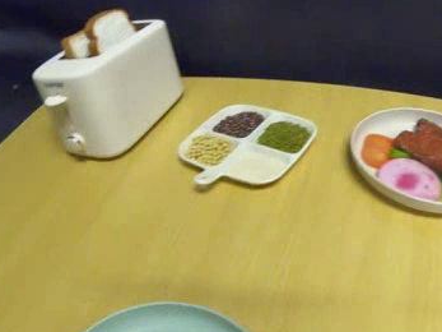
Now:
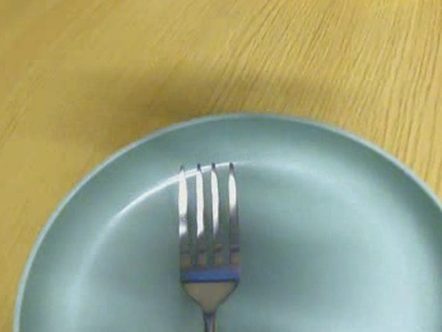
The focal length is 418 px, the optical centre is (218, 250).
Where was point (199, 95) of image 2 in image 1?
[141, 285]
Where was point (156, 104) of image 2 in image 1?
[117, 292]
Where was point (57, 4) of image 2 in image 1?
[57, 212]
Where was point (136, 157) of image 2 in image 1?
[103, 326]
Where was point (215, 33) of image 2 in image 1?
[152, 242]
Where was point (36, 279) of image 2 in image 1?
out of view
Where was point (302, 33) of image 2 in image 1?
[203, 237]
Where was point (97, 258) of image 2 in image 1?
out of view
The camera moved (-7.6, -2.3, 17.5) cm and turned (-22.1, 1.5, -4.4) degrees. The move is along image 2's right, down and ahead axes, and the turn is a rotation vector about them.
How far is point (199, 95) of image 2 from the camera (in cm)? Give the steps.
In image 1: (141, 285)
Lens distortion: too large to triangulate
Estimated depth ≈ 23.0 cm
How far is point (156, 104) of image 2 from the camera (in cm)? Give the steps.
In image 1: (117, 292)
Lens distortion: too large to triangulate
Estimated depth ≈ 23.1 cm
